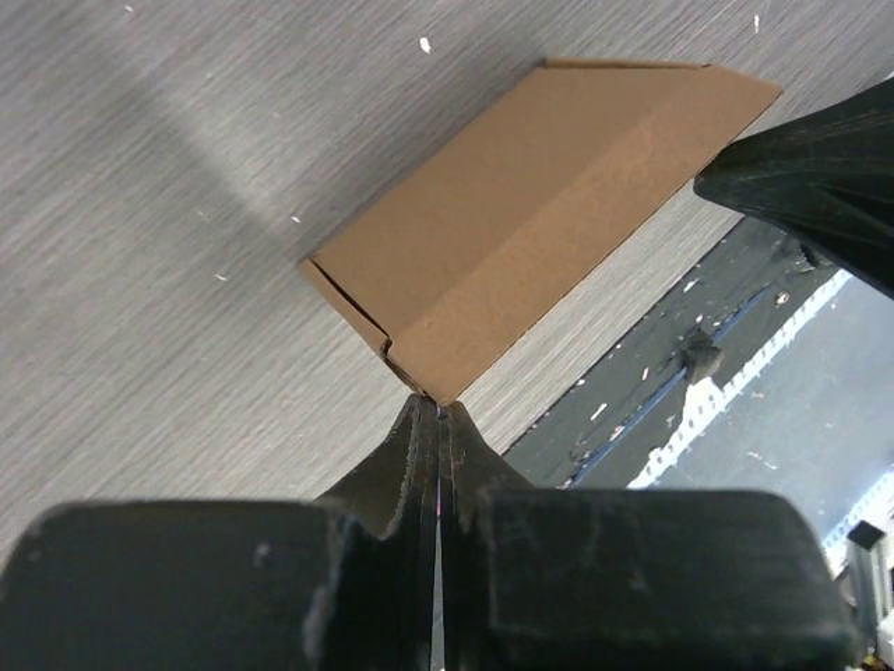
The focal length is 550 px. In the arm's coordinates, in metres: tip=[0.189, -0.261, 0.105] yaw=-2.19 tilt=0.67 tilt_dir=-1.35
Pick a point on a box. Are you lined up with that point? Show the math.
Box: at (451, 266)
Going straight down, the gripper lands at: (331, 305)
Error right in the picture ~ 0.015 m
Error up in the picture ~ 0.032 m
Picture right, in the arm's axes = (cos(yaw), sin(yaw)) = (cos(-2.19), sin(-2.19)) = (-0.580, -0.814)
Picture up, in the arm's axes = (-sin(yaw), cos(yaw)) = (0.814, -0.580)
Move = error right * picture right + error up * picture up = 0.015 * (-0.580, -0.814) + 0.032 * (0.814, -0.580) = (0.017, -0.031) m
Goal = tip + move = (0.189, -0.261) + (0.017, -0.031) = (0.206, -0.292) m
Length of the move = sqrt(0.017**2 + (-0.031)**2) = 0.035 m
Lined up (within 0.02 m)? 0.035 >= 0.02, so no
